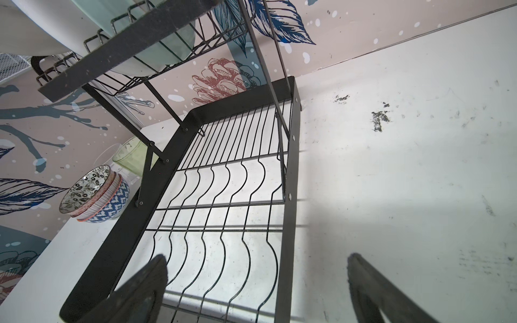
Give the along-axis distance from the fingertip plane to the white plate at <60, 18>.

approx. 14.1 centimetres

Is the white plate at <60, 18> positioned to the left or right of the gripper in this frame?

left

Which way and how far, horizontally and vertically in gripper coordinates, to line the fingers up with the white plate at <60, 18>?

17.7 centimetres left, 12.0 centimetres up

